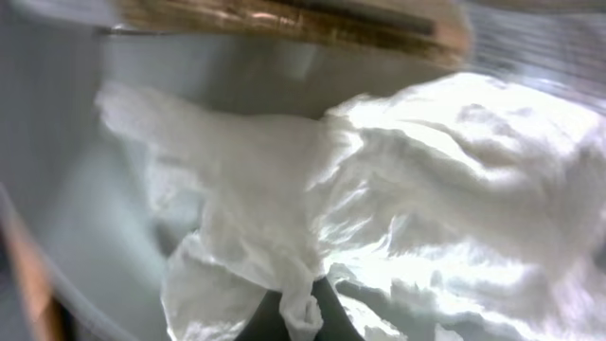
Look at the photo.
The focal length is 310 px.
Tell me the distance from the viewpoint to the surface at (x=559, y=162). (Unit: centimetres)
10.9 cm
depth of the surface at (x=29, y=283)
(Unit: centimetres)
10.7 cm
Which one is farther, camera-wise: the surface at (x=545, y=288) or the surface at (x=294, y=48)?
the surface at (x=545, y=288)
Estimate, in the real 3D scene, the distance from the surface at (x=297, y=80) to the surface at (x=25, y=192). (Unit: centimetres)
9.7 cm
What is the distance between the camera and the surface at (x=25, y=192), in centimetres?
10.0 cm
